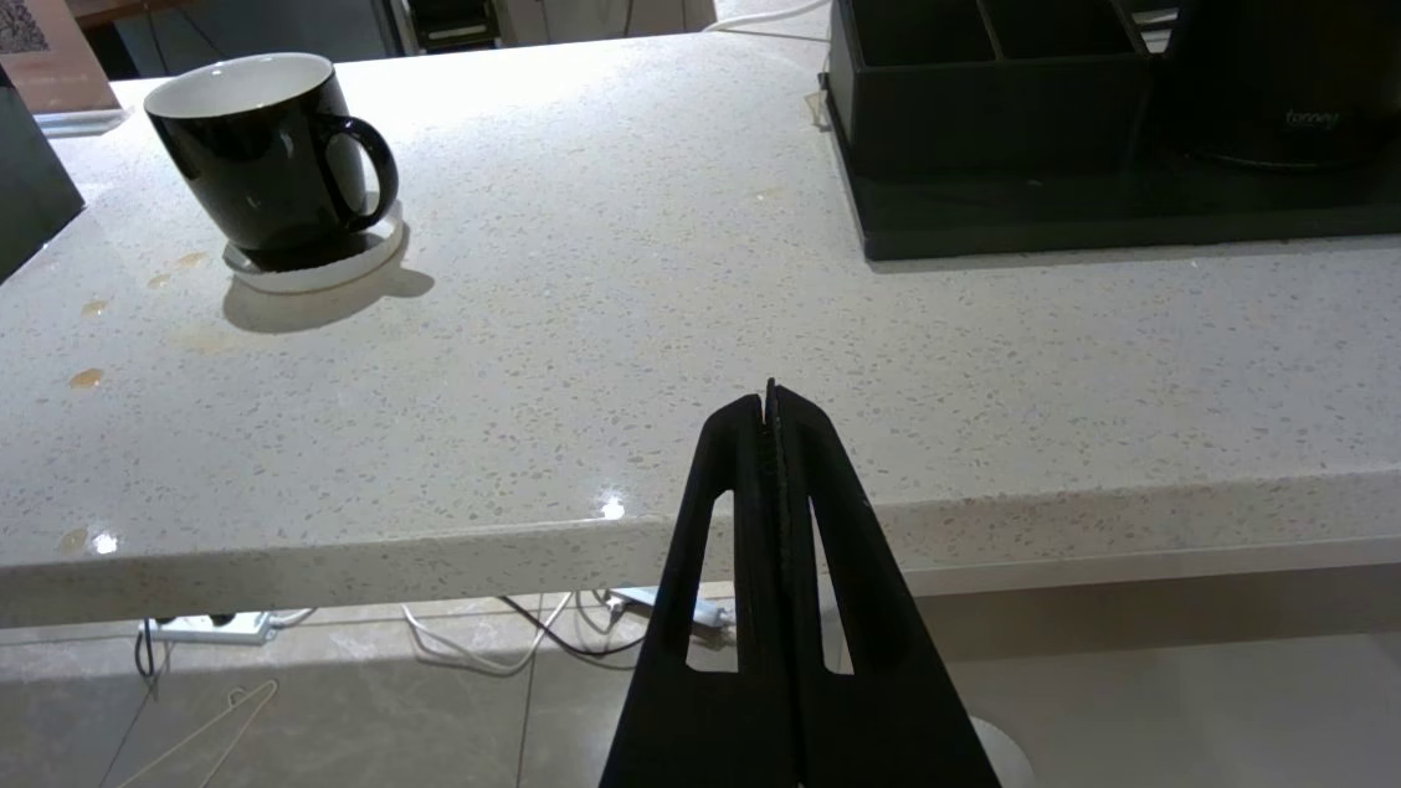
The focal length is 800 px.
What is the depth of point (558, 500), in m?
0.30
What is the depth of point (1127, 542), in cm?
29.6
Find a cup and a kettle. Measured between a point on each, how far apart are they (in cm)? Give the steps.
Cup: pixel (263, 149), depth ≈ 38.0 cm
Kettle: pixel (1293, 75), depth ≈ 43.1 cm
Difference across the image ≈ 53.3 cm
Depth difference = 43.1 - 38.0 = 5.1 cm
Distance = sqrt(difference across the image^2 + depth difference^2) = sqrt(53.3^2 + 5.1^2) = 53.5 cm
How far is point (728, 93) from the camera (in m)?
0.53
